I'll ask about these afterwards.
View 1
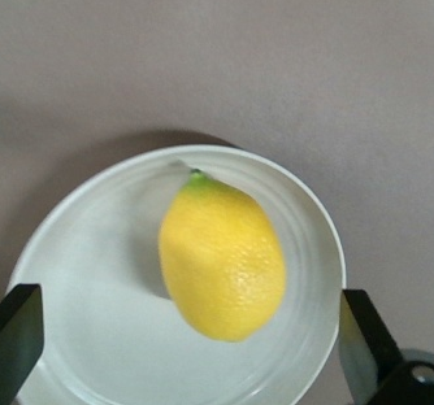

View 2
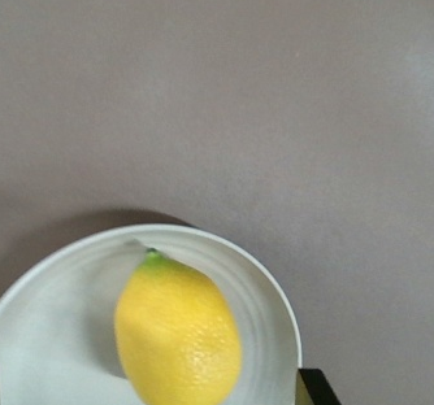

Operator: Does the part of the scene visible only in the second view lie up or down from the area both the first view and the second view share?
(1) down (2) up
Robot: 2
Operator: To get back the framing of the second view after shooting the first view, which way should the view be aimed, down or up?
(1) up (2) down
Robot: 1
